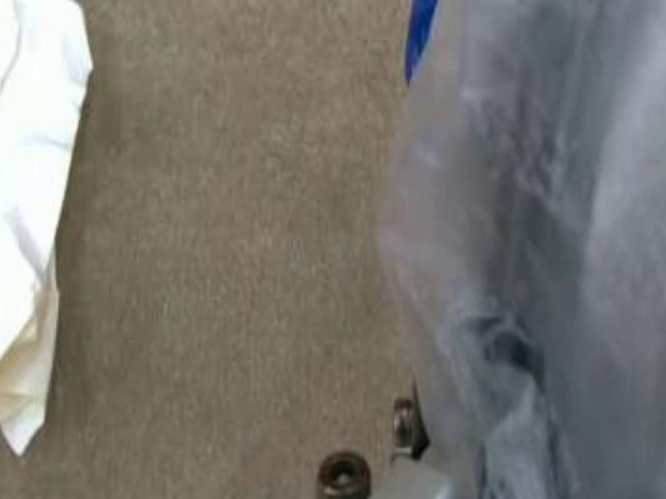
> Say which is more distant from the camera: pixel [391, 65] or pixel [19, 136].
pixel [391, 65]
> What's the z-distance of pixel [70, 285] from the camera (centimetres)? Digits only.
40.8
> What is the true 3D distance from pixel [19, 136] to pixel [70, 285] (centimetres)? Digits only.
7.1
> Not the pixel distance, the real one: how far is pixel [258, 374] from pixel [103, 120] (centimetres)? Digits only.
16.3
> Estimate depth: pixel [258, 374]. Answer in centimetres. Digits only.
40.5
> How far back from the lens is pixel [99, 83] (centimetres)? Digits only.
44.2
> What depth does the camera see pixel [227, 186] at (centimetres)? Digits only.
43.5
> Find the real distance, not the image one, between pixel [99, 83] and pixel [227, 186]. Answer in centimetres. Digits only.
9.7
